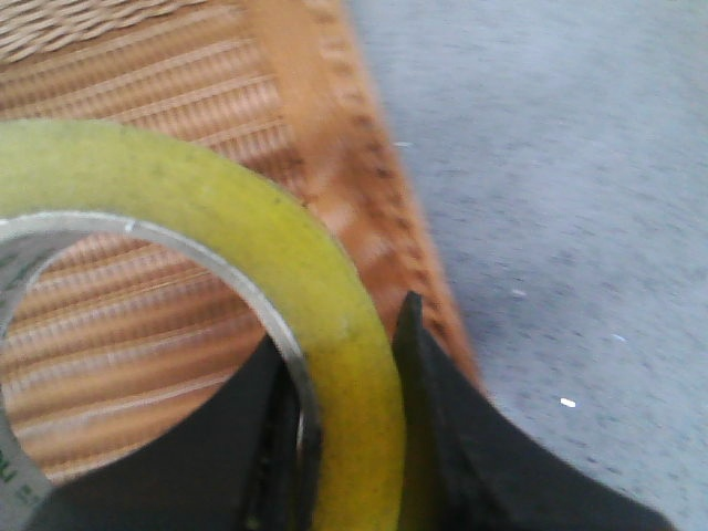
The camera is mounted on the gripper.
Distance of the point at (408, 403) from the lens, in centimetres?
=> 10 centimetres
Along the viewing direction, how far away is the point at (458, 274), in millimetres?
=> 273 millimetres
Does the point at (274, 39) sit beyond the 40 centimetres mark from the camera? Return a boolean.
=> false
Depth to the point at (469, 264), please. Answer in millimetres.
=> 274 millimetres
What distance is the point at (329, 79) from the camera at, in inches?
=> 9 inches
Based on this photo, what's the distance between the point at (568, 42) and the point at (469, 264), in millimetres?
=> 133 millimetres
